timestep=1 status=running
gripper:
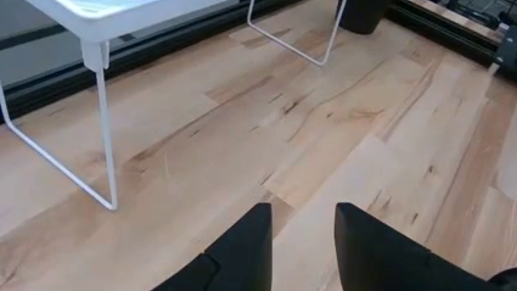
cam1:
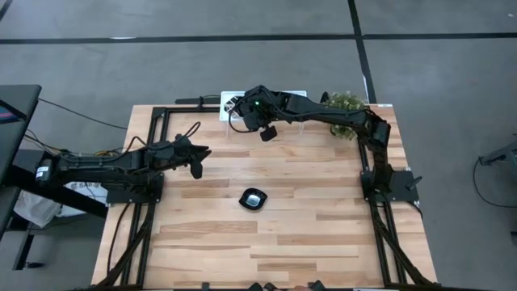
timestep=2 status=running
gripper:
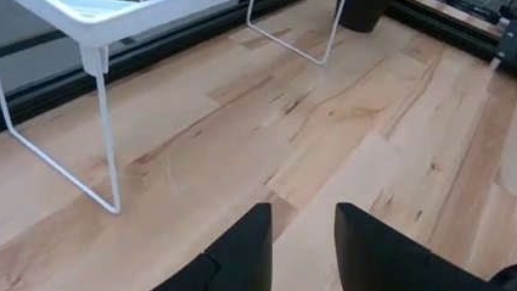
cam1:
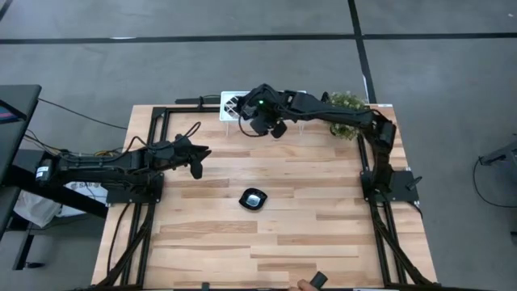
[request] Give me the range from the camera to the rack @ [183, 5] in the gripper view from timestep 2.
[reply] 223 millimeters
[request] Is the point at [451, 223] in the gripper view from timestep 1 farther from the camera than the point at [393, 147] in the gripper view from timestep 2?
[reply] No
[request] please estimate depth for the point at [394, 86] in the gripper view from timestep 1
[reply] 507 millimeters
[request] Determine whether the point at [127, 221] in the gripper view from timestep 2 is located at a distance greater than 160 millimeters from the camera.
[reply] Yes
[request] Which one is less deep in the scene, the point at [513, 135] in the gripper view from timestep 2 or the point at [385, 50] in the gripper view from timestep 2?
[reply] The point at [513, 135] in the gripper view from timestep 2
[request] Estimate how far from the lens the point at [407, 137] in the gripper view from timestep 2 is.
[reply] 425 millimeters
